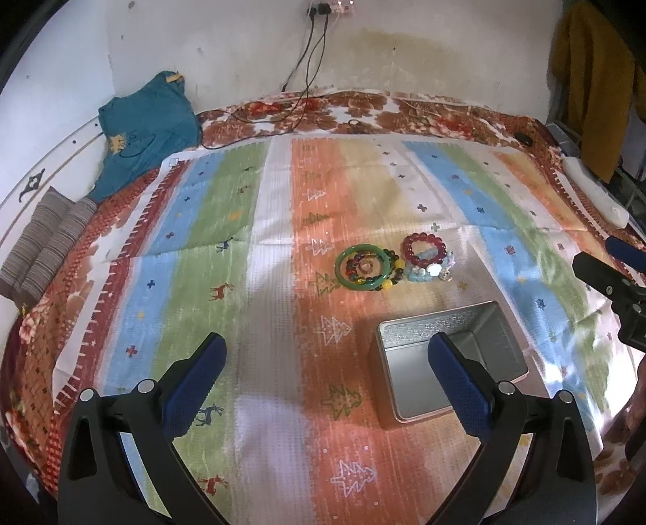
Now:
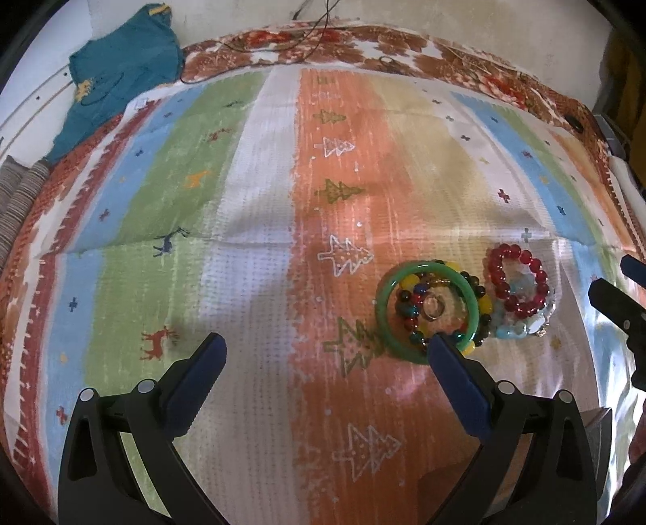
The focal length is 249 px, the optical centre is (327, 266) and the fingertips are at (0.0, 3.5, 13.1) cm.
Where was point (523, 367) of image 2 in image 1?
[432, 298]
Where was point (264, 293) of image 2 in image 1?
[279, 264]
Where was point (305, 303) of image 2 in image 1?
[299, 266]
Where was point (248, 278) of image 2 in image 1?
[271, 258]
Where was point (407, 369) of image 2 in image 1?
[352, 293]
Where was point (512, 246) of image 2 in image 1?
[420, 233]
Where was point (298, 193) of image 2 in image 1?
[294, 220]
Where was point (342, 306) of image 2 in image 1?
[317, 267]
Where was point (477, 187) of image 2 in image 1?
[400, 205]
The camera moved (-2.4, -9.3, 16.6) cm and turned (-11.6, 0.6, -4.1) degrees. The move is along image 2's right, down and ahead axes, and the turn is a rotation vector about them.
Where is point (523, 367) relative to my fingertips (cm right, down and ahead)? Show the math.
Match in image 1: (432, 298)
Lens distortion: too large to triangulate
Estimated depth ≈ 14.0 cm
Right of the camera ≈ 15.6 cm
Down from the camera ≈ 8.1 cm
Offset = (right, down, depth) − fingertips = (15.6, 8.1, 14.0) − (0.0, 3.5, 13.1) = (15.6, 4.6, 0.9) cm
Between the fingers? no
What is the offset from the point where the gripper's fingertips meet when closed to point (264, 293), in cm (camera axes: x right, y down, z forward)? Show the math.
Match in image 1: (279, 264)
Lens distortion: small
Corrected for the turn = (279, 264) rotated by (11.6, -0.6, 4.1) degrees = (277, 209)
Parallax in y = 209 − 293 = -84 px
Pixels from centre = 209 − 266 = -57 px
Depth = (focal length × move down − pixels from centre × move ahead) / parallax = (249 × (-9.3) − (-57) × 16.6) / (-84) = (-2315.7 − (-946.2)) / (-84) = -1369.5 / (-84) = 16.3 cm
Right of the camera ≈ -4.3 cm
Down from the camera ≈ 1.9 cm
Offset = (right, down, depth) − fingertips = (-4.3, 1.9, 16.3) − (0.0, 3.5, 13.1) = (-4.3, -1.6, 3.2) cm
Between the fingers? no
